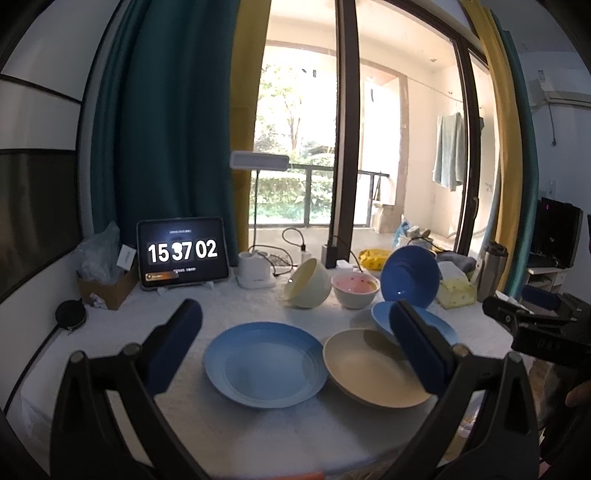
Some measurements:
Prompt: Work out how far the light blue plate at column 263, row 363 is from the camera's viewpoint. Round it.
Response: ~13 inches

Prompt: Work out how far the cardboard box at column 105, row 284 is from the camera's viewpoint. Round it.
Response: ~14 inches

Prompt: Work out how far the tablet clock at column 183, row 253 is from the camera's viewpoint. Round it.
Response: ~21 inches

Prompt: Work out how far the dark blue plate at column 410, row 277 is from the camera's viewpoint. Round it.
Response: ~22 inches

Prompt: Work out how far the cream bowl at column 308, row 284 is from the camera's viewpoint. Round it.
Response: ~18 inches

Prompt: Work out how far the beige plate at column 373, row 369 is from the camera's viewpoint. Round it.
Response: ~12 inches

